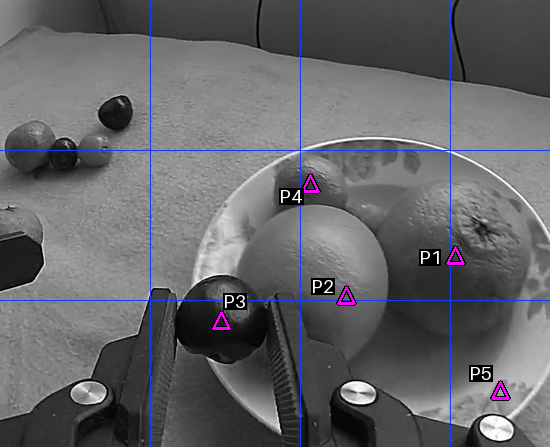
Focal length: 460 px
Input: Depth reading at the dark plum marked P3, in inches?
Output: 4.6 in
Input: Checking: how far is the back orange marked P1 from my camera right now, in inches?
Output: 7.1 in
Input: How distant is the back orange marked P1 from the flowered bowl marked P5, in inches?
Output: 2.5 in
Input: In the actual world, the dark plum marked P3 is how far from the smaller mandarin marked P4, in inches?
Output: 4.7 in
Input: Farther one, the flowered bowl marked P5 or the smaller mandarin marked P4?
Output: The smaller mandarin
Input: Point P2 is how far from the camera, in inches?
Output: 6.6 in
